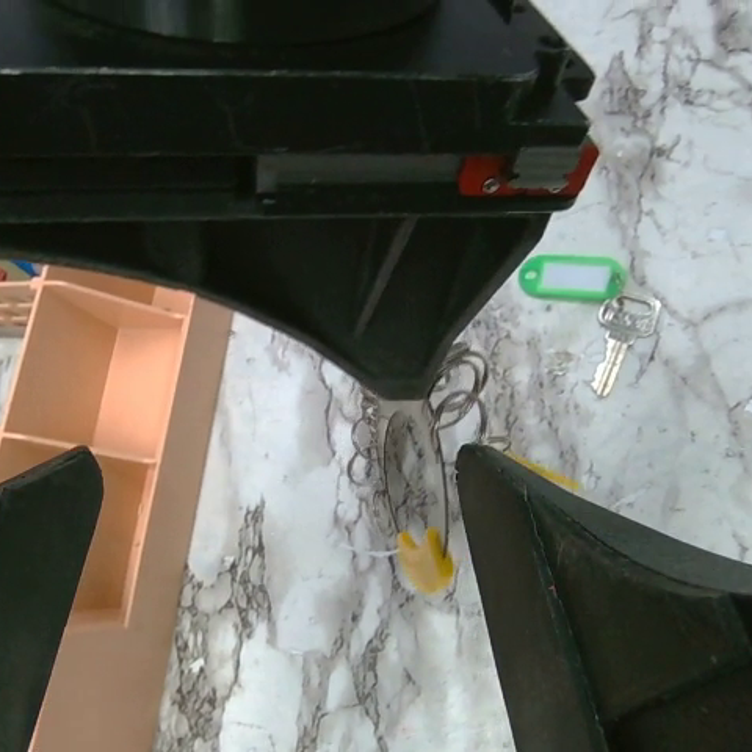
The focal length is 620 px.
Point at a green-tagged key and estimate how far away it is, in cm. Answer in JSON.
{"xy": [558, 278], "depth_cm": 30.2}
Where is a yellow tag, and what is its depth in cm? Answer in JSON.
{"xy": [425, 563], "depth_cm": 28.8}
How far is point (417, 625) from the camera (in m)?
0.284
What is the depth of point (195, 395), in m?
0.339
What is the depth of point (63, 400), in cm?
32.9
